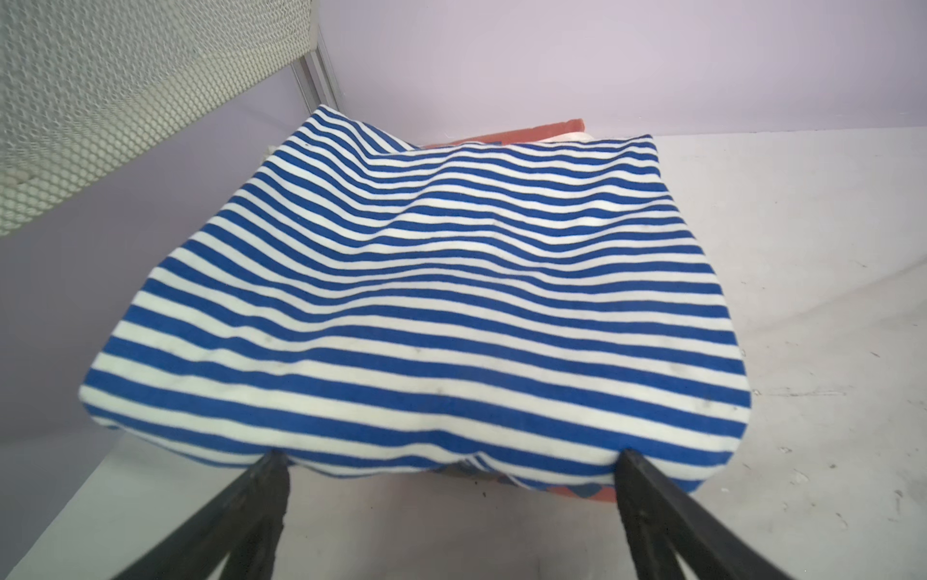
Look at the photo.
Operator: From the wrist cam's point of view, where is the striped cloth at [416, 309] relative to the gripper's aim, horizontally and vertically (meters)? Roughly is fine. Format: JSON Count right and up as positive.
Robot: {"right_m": -0.01, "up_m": 0.03}
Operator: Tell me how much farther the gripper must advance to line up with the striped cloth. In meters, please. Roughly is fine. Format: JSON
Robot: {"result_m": 0.04}
